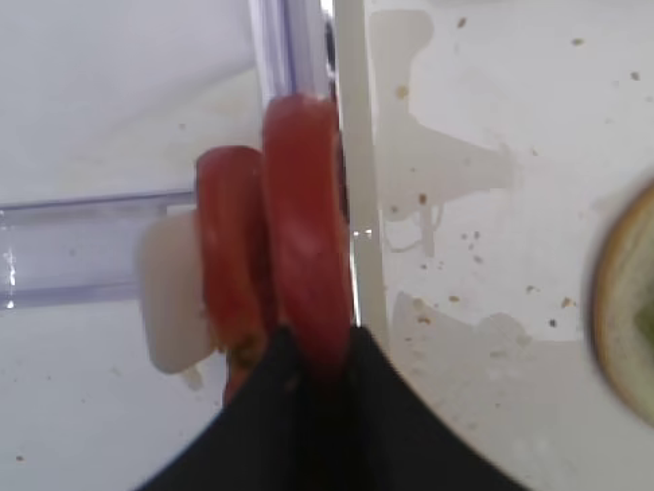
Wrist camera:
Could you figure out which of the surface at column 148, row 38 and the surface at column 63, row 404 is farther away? surface at column 63, row 404
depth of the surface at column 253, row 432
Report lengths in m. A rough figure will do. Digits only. 0.08
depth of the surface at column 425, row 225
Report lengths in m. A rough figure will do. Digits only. 0.20
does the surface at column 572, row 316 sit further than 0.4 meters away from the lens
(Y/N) N
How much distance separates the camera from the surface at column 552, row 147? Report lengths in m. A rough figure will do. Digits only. 0.20
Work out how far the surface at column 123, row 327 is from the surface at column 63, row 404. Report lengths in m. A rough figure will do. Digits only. 0.04
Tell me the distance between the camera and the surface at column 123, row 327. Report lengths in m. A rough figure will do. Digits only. 0.22
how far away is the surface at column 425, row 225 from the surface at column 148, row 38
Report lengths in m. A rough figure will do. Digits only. 0.10
